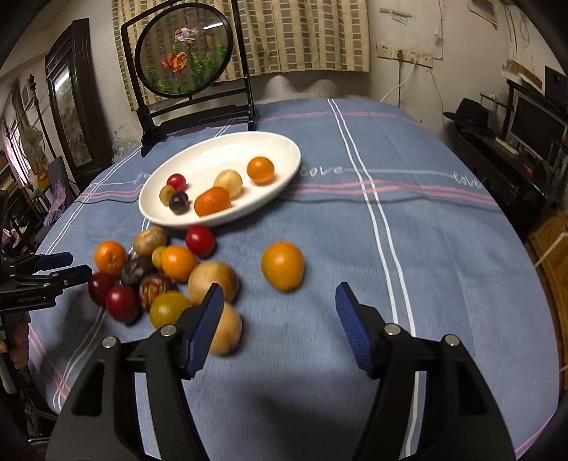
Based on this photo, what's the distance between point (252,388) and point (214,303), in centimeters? 8.3 centimeters.
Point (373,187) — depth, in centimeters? 26.1 centimeters.
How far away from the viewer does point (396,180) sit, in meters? 0.264 meters.
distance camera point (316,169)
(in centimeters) 31.2 centimeters.
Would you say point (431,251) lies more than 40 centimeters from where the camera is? No.
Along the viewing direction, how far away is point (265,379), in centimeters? 13.1 centimeters.
